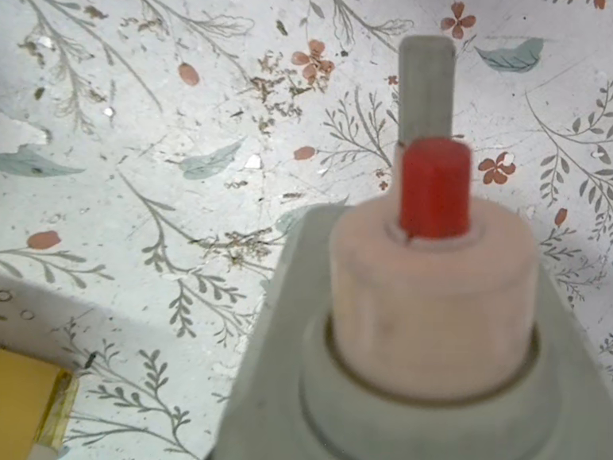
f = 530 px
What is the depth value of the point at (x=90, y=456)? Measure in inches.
Roughly 12.2in
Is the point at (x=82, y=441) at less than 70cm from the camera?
Yes
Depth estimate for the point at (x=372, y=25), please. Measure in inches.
Roughly 7.2in
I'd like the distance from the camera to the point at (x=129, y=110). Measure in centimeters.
Roughly 19.9cm
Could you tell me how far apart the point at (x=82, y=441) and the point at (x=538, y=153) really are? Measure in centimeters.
Roughly 25.1cm
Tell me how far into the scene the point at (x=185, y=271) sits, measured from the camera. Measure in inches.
Roughly 9.5in
